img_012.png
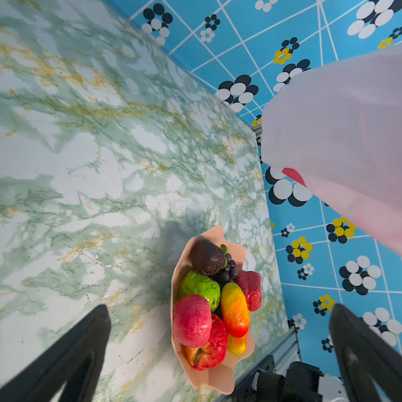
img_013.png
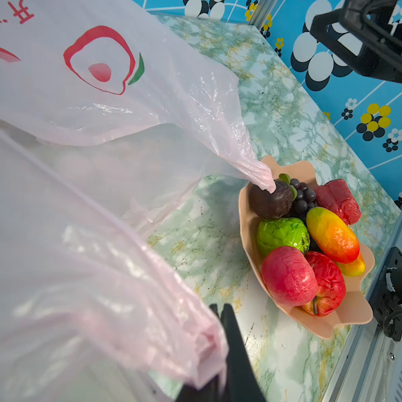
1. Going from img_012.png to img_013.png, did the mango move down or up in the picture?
up
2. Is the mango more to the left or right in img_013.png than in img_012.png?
right
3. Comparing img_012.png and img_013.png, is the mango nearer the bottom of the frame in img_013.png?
no
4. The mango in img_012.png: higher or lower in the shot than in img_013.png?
lower
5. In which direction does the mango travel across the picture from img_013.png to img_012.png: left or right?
left
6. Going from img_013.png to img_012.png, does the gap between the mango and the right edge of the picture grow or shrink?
grow
